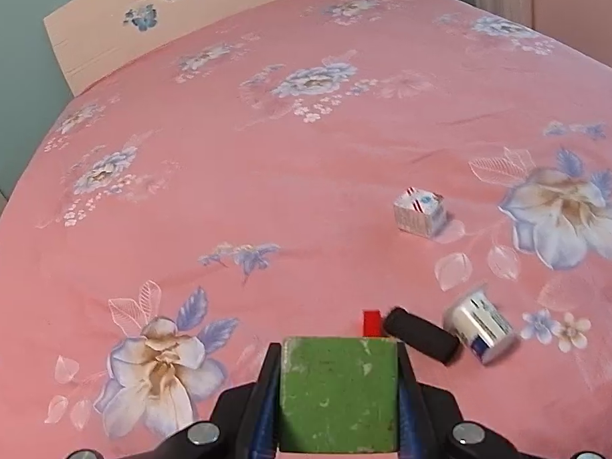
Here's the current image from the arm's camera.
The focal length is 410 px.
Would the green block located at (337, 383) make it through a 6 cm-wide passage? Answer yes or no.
yes
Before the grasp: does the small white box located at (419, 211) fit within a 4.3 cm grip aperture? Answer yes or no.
no
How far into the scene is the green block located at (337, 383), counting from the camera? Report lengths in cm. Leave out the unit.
9.5
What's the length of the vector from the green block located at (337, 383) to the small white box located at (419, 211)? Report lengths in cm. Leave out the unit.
44.8
